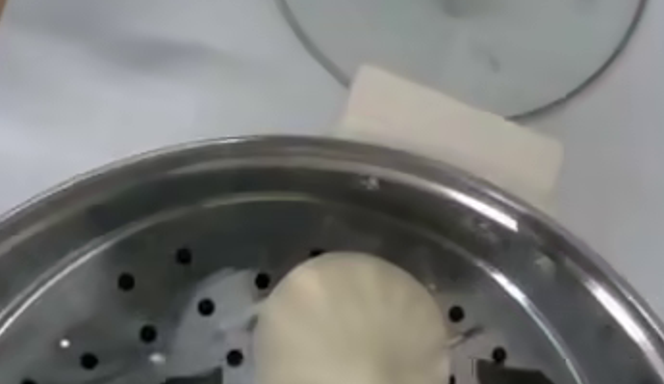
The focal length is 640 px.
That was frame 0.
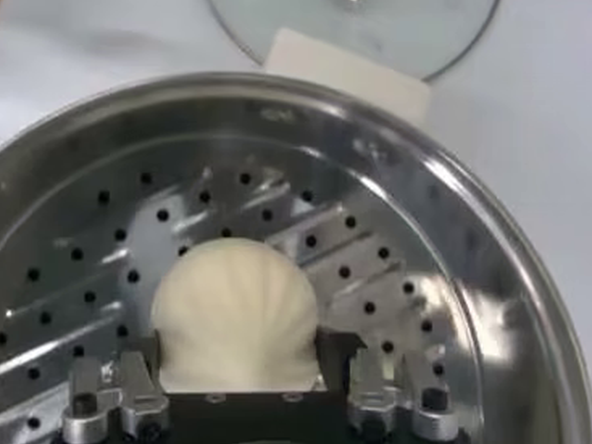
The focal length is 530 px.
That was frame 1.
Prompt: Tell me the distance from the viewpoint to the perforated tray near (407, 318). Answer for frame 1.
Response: 295 millimetres

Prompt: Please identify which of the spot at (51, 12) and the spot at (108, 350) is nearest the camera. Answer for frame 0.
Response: The spot at (108, 350)

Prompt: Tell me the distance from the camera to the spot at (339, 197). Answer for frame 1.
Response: 298 millimetres

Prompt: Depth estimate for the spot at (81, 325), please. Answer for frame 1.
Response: 261 millimetres

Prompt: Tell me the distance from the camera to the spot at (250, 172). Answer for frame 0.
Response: 204 millimetres

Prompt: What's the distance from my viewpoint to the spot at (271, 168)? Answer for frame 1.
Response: 292 millimetres

